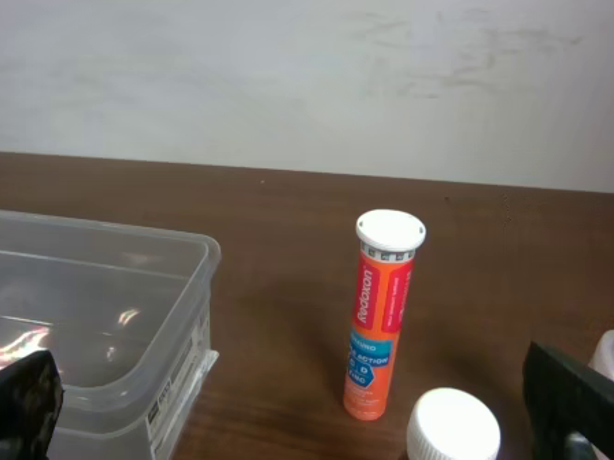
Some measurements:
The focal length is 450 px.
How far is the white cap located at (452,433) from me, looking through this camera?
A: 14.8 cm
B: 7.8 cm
A

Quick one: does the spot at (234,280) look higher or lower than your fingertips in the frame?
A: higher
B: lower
A

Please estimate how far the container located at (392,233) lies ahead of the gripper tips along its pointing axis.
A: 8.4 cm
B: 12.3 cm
B

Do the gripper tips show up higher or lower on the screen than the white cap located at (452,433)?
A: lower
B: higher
B

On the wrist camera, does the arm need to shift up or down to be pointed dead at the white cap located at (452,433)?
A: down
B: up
A

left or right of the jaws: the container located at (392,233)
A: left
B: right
B

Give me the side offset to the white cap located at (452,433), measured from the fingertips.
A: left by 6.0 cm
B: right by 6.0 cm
B

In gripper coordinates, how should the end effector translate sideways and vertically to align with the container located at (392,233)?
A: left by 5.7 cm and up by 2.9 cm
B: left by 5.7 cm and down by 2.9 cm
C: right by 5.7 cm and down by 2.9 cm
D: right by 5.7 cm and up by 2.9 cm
C

